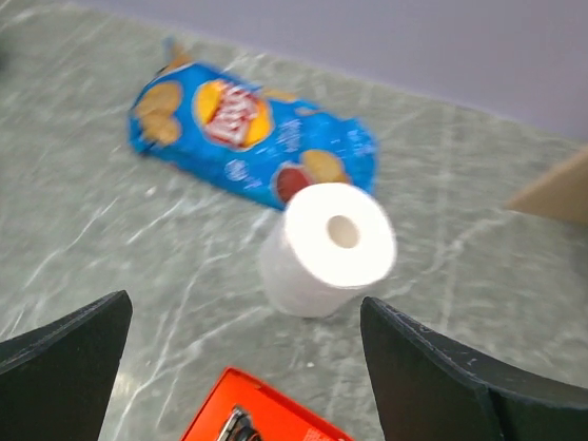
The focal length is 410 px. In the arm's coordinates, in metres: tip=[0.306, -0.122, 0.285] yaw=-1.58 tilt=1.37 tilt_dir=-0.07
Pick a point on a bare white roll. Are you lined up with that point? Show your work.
Bare white roll: at (330, 247)
Where the gripper would land if lowered vertically: (164, 403)
Error right in the image ≈ 0.122 m
Error up in the image ≈ 0.128 m
Image right, in the arm's axes = (cos(yaw), sin(yaw)) = (cos(-1.58), sin(-1.58)) = (-0.009, -1.000)
Image up, in the arm's axes = (-sin(yaw), cos(yaw)) = (1.000, -0.009)
Move = error right × image right + error up × image up = 0.122 × (-0.009, -1.000) + 0.128 × (1.000, -0.009) = (0.127, -0.123) m
New position = tip + move = (0.306, -0.122) + (0.127, -0.123) = (0.433, -0.245) m
Distance to move = √(0.127² + (-0.123)²) = 0.177 m
Lined up (within 0.02 m)? 0.177 ≥ 0.02, so no
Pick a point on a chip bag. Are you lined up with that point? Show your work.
Chip bag: at (262, 142)
Where the gripper would land if lowered vertically: (164, 403)
Error right in the image ≈ 0.075 m
Error up in the image ≈ 0.292 m
Image right, in the arm's axes = (cos(yaw), sin(yaw)) = (cos(-1.58), sin(-1.58)) = (-0.009, -1.000)
Image up, in the arm's axes = (-sin(yaw), cos(yaw)) = (1.000, -0.009)
Move = error right × image right + error up × image up = 0.075 × (-0.009, -1.000) + 0.292 × (1.000, -0.009) = (0.291, -0.078) m
New position = tip + move = (0.306, -0.122) + (0.291, -0.078) = (0.597, -0.200) m
Distance to move = √(0.291² + (-0.078)²) = 0.301 m
Lined up (within 0.02 m)? 0.301 ≥ 0.02, so no
